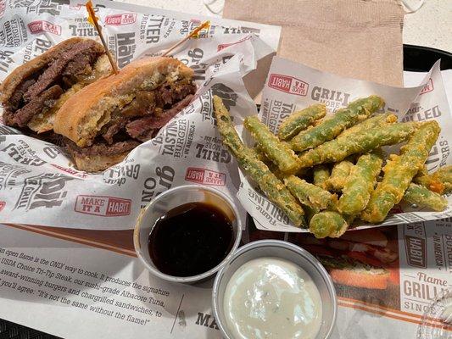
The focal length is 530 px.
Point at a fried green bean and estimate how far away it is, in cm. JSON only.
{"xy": [256, 167], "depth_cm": 32.1}
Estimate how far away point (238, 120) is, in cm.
36.2
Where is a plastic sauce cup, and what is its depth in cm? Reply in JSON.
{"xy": [171, 203], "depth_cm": 33.6}
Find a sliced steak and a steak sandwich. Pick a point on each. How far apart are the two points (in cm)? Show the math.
Sliced steak: pixel (62, 63), depth ≈ 39.1 cm
Steak sandwich: pixel (123, 111), depth ≈ 36.9 cm
Gap in the image plane ≈ 6.2 cm
Depth gap = 39.1 - 36.9 = 2.2 cm
Distance = √(gap in the image plane² + depth gap²) = √(6.2² + 2.2²) = 6.6 cm
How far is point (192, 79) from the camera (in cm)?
39.6
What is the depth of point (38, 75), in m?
0.397
